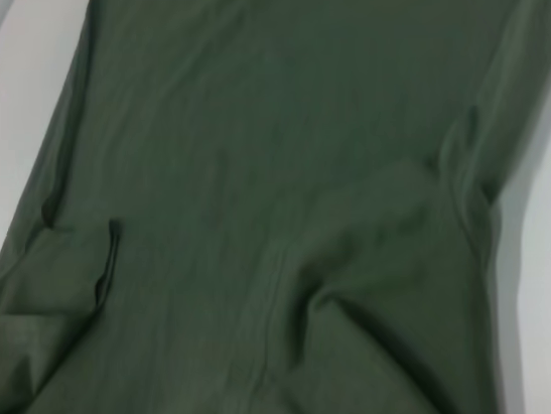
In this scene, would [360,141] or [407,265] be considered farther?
[360,141]

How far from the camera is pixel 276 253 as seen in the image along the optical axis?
0.309m

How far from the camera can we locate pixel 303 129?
35.0cm

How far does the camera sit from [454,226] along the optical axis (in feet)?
0.832

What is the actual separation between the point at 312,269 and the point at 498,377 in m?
0.094

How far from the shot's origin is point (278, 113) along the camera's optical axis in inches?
14.69

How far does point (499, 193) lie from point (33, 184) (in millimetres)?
408

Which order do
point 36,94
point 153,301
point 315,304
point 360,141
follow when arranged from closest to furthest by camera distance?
point 315,304 → point 360,141 → point 153,301 → point 36,94

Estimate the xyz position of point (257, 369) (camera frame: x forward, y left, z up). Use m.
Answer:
(0.279, 0.008, -0.075)

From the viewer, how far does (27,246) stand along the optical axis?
0.484m

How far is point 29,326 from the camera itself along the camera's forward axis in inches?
16.34

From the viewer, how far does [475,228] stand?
248mm

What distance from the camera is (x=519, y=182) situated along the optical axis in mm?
253

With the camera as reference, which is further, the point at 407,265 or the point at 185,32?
the point at 185,32

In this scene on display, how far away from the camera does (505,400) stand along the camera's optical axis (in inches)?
8.50

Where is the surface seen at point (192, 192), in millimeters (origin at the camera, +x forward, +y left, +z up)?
(389, 53, 9)

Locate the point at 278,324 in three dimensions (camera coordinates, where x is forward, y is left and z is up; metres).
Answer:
(0.281, -0.001, -0.055)

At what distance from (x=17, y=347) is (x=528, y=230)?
33.5 centimetres

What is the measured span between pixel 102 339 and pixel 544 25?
0.294 m

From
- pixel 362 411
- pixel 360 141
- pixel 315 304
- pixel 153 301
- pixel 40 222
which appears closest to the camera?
pixel 362 411

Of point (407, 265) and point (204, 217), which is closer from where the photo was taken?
point (407, 265)

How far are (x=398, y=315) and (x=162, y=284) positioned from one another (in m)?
0.164

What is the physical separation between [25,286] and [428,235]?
1.053ft
